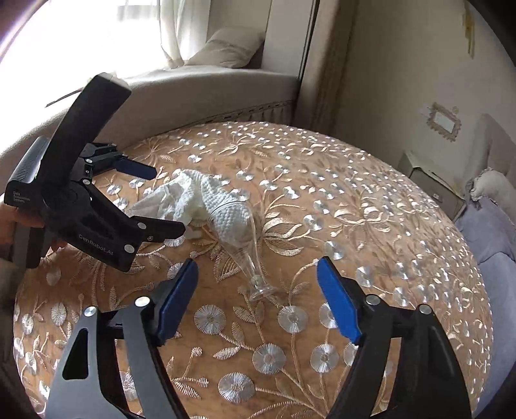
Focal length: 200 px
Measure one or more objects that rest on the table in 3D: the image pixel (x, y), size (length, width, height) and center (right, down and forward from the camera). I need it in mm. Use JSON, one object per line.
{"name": "clear glass", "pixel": [232, 223], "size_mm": [87, 38, 26], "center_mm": [-11, 33, 171]}

